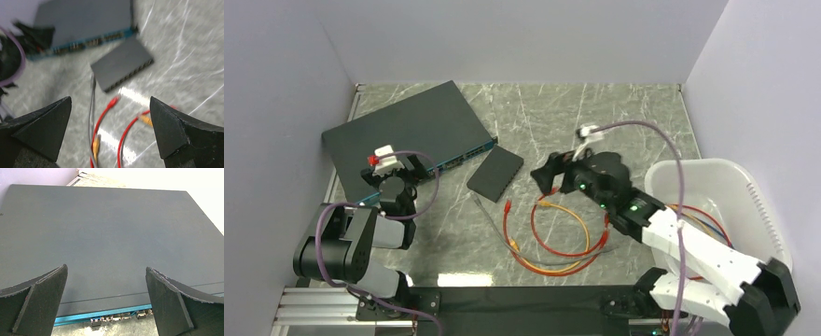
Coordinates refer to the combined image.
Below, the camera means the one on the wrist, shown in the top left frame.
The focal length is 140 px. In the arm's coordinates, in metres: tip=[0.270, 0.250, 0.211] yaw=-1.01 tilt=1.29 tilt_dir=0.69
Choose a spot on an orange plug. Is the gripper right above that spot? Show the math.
Orange plug: pixel (145, 120)
Going straight down, the gripper lands at: (145, 120)
Offset right in the image ≈ 0.000 m
Offset up in the image ≈ -0.001 m
Image right, in the arm's axes = (cos(yaw), sin(yaw)) = (cos(-1.01), sin(-1.01)) = (0.532, -0.847)
Image up, in the arm's axes = (-sin(yaw), cos(yaw)) = (0.847, 0.532)
Move = offset right × image right + offset up × image up = 0.000 × (0.532, -0.847) + (-0.001) × (0.847, 0.532) = (-0.001, -0.001) m
New position = tip + move = (0.270, 0.250) + (-0.001, -0.001) = (0.269, 0.249) m
Length of the move = √((-0.001)² + (-0.001)²) = 0.001 m
Lined up (within 0.02 m)? 0.001 < 0.02, so yes
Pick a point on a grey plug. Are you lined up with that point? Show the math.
Grey plug: pixel (92, 81)
Going straight down, the gripper lands at: (145, 120)
Offset right in the image ≈ -0.152 m
Offset up in the image ≈ 0.123 m
Image right, in the arm's axes = (cos(yaw), sin(yaw)) = (cos(-1.01), sin(-1.01)) = (0.532, -0.847)
Image up, in the arm's axes = (-sin(yaw), cos(yaw)) = (0.847, 0.532)
Move = offset right × image right + offset up × image up = -0.152 × (0.532, -0.847) + 0.123 × (0.847, 0.532) = (0.023, 0.194) m
New position = tip + move = (0.270, 0.250) + (0.023, 0.194) = (0.293, 0.444) m
Length of the move = √(0.023² + 0.194²) = 0.195 m
Lined up (within 0.02 m)? 0.195 ≥ 0.02, so no
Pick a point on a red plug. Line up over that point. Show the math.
Red plug: pixel (112, 102)
Going straight down, the gripper lands at: (145, 120)
Offset right in the image ≈ -0.084 m
Offset up in the image ≈ 0.050 m
Image right, in the arm's axes = (cos(yaw), sin(yaw)) = (cos(-1.01), sin(-1.01)) = (0.532, -0.847)
Image up, in the arm's axes = (-sin(yaw), cos(yaw)) = (0.847, 0.532)
Move = offset right × image right + offset up × image up = -0.084 × (0.532, -0.847) + 0.050 × (0.847, 0.532) = (-0.002, 0.098) m
New position = tip + move = (0.270, 0.250) + (-0.002, 0.098) = (0.268, 0.348) m
Length of the move = √((-0.002)² + 0.098²) = 0.098 m
Lined up already (within 0.02 m)? 0.098 ≥ 0.02, so no
